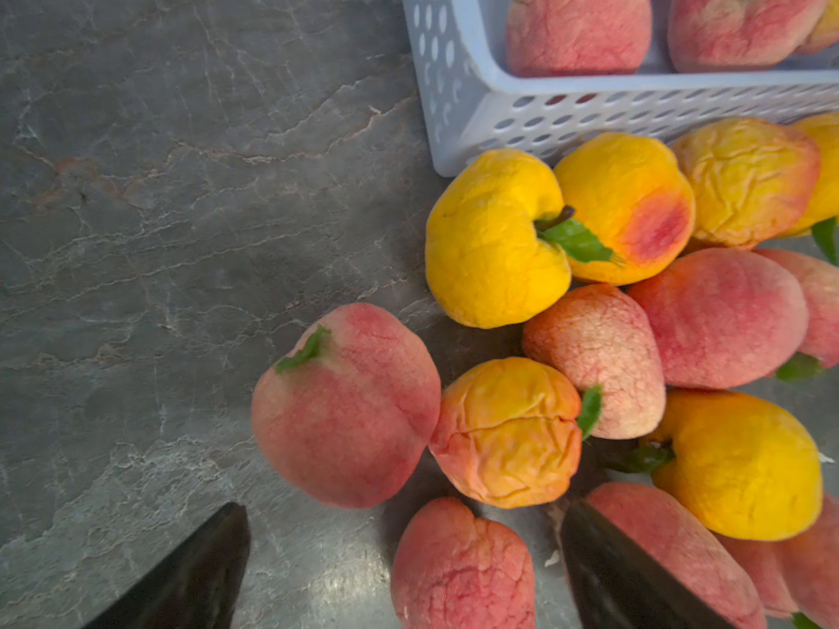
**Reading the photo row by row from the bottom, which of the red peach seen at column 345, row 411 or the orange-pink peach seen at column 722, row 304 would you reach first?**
the red peach

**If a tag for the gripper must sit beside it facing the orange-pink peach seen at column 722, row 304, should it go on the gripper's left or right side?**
right

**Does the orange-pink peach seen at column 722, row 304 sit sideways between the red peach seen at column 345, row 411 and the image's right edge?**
yes

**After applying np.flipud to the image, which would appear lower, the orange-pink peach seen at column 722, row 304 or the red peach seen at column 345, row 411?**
the orange-pink peach

